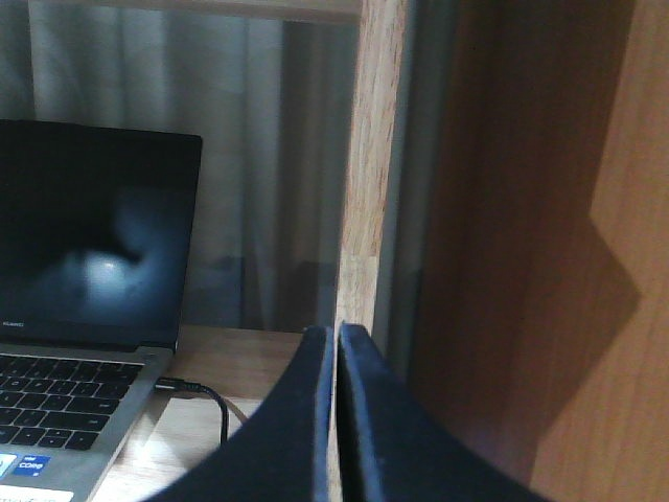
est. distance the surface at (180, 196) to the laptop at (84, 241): 10.3 centimeters
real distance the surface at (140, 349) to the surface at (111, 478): 15.5 centimeters
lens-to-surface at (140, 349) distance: 48.7 centimeters
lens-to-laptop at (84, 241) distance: 52.0 centimeters
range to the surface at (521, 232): 45.6 centimeters
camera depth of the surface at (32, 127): 55.4 centimeters
